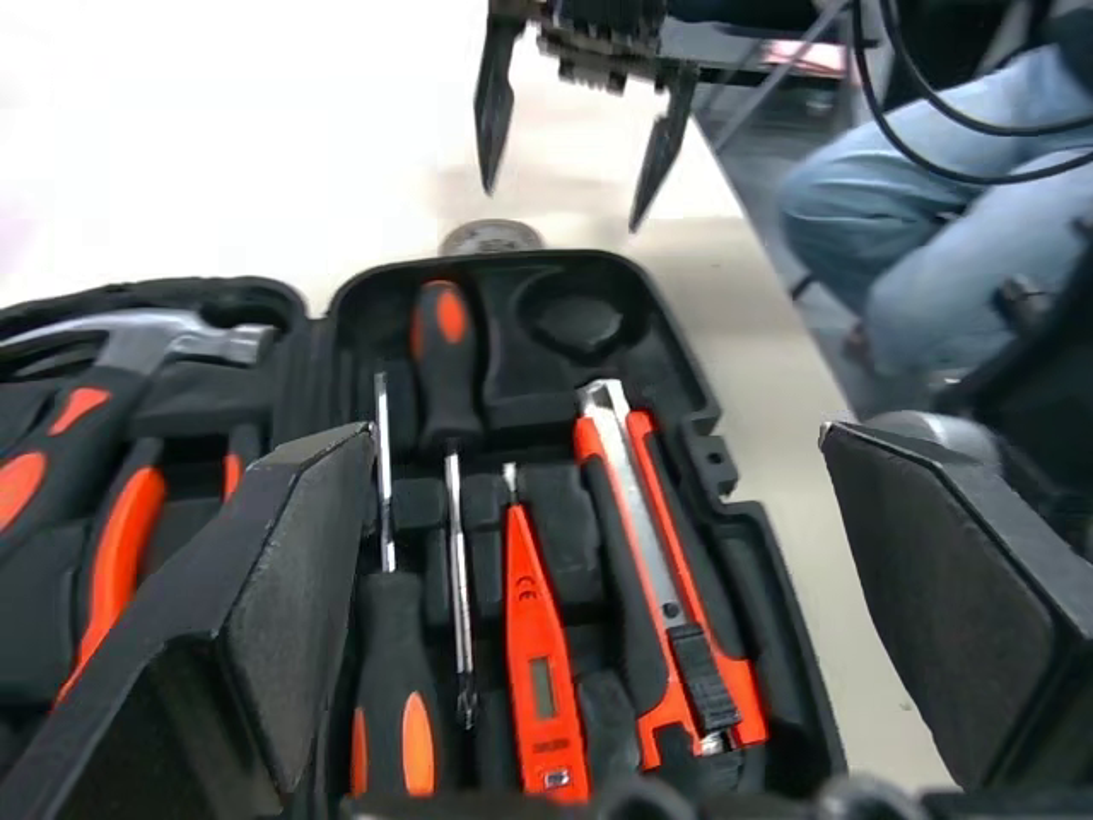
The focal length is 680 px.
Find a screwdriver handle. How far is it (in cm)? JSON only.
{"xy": [441, 328], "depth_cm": 27.0}
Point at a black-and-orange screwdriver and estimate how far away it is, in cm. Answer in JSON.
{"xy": [540, 675], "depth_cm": 18.8}
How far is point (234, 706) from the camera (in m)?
0.061
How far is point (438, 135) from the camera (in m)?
0.393
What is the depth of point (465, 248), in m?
0.328
